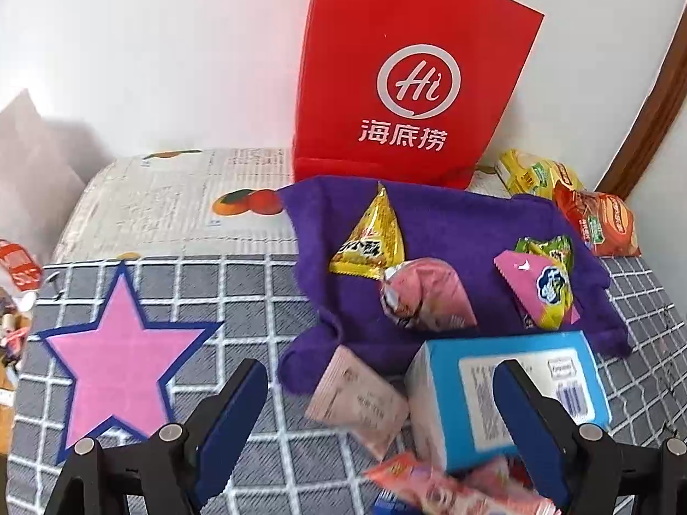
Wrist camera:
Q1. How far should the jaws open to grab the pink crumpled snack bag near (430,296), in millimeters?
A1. About 69 millimeters across.

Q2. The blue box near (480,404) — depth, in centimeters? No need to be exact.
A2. The camera is 20 centimeters from the blue box near (480,404).

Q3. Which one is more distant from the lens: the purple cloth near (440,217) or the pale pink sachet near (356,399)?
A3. That's the purple cloth.

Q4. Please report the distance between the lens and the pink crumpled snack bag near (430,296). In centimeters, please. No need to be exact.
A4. About 26 centimeters from the camera.

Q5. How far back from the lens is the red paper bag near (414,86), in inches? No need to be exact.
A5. About 11 inches.

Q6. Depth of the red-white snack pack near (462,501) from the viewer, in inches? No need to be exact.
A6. 6 inches, roughly.

